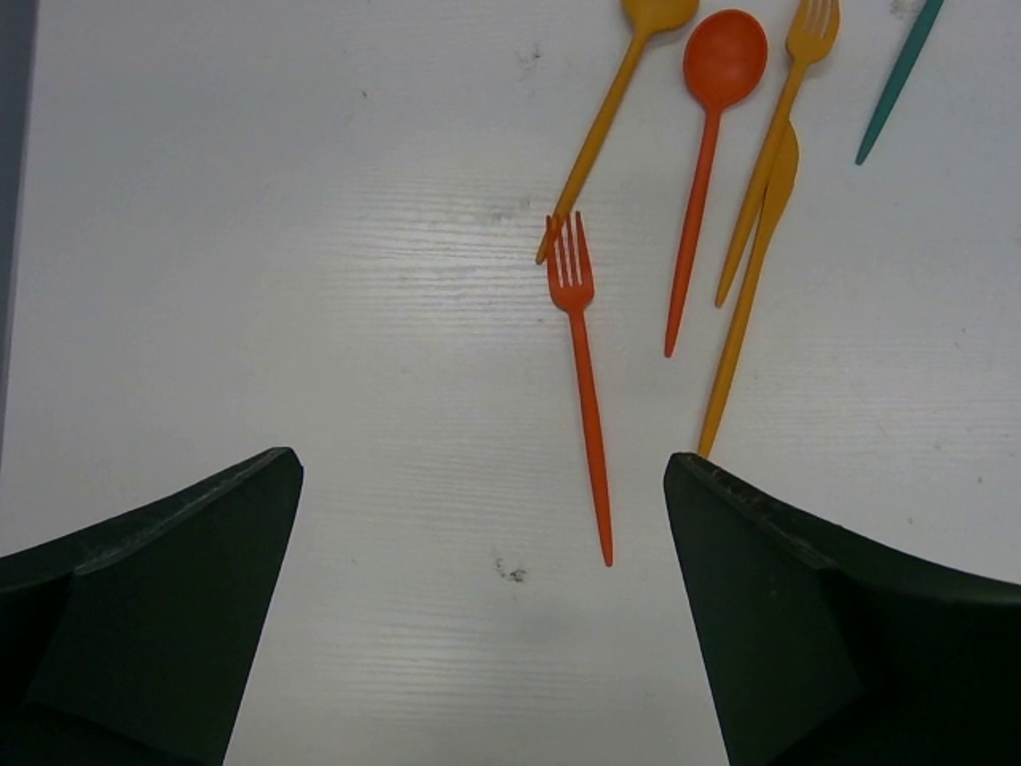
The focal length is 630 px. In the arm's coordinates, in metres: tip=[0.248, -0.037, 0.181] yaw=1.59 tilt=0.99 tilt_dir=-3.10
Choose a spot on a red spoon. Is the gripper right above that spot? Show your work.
Red spoon: at (718, 72)
Spot straight below the gripper: (507, 462)
Gap right in the image ≈ 0.106 m
Gap up in the image ≈ 0.195 m
Image right, in the arm's axes = (cos(yaw), sin(yaw)) = (cos(1.59), sin(1.59)) = (-0.019, 1.000)
Image up, in the arm's axes = (-sin(yaw), cos(yaw)) = (-1.000, -0.019)
Move = gap right × image right + gap up × image up = 0.106 × (-0.019, 1.000) + 0.195 × (-1.000, -0.019) = (-0.197, 0.102) m
New position = tip + move = (0.248, -0.037) + (-0.197, 0.102) = (0.051, 0.065) m
Distance to move = √((-0.197)² + 0.102²) = 0.222 m
Lined up (within 0.02 m)? 0.222 ≥ 0.02, so no
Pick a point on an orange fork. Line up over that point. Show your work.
Orange fork: at (793, 82)
Spot straight below the gripper: (507, 462)
Gap right in the image ≈ 0.146 m
Gap up in the image ≈ 0.192 m
Image right, in the arm's axes = (cos(yaw), sin(yaw)) = (cos(1.59), sin(1.59)) = (-0.019, 1.000)
Image up, in the arm's axes = (-sin(yaw), cos(yaw)) = (-1.000, -0.019)
Move = gap right × image right + gap up × image up = 0.146 × (-0.019, 1.000) + 0.192 × (-1.000, -0.019) = (-0.195, 0.142) m
New position = tip + move = (0.248, -0.037) + (-0.195, 0.142) = (0.053, 0.105) m
Distance to move = √((-0.195)² + 0.142²) = 0.241 m
Already lined up (within 0.02 m)? 0.241 ≥ 0.02, so no
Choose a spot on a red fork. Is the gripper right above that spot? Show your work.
Red fork: at (583, 385)
Spot straight below the gripper: (507, 462)
Gap right in the image ≈ 0.038 m
Gap up in the image ≈ 0.038 m
Image right, in the arm's axes = (cos(yaw), sin(yaw)) = (cos(1.59), sin(1.59)) = (-0.019, 1.000)
Image up, in the arm's axes = (-sin(yaw), cos(yaw)) = (-1.000, -0.019)
Move = gap right × image right + gap up × image up = 0.038 × (-0.019, 1.000) + 0.038 × (-1.000, -0.019) = (-0.039, 0.037) m
New position = tip + move = (0.248, -0.037) + (-0.039, 0.037) = (0.209, 0.000) m
Distance to move = √((-0.039)² + 0.037²) = 0.054 m
Lined up (within 0.02 m)? 0.054 ≥ 0.02, so no
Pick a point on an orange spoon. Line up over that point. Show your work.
Orange spoon: at (614, 112)
Spot straight below the gripper: (507, 462)
Gap right in the image ≈ 0.055 m
Gap up in the image ≈ 0.181 m
Image right, in the arm's axes = (cos(yaw), sin(yaw)) = (cos(1.59), sin(1.59)) = (-0.019, 1.000)
Image up, in the arm's axes = (-sin(yaw), cos(yaw)) = (-1.000, -0.019)
Move = gap right × image right + gap up × image up = 0.055 × (-0.019, 1.000) + 0.181 × (-1.000, -0.019) = (-0.182, 0.052) m
New position = tip + move = (0.248, -0.037) + (-0.182, 0.052) = (0.066, 0.015) m
Distance to move = √((-0.182)² + 0.052²) = 0.189 m
Already lined up (within 0.02 m)? 0.189 ≥ 0.02, so no
